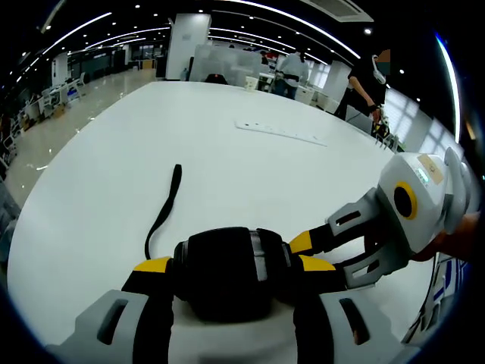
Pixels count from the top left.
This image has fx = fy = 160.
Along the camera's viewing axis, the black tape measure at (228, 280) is 7.1 cm out.
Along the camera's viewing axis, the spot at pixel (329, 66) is 421.0 cm out.
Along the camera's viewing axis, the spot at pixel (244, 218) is 20.8 cm out.
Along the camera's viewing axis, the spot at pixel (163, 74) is 371.3 cm out.
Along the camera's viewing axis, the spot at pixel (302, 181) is 29.0 cm out.
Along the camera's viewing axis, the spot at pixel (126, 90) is 260.4 cm out.
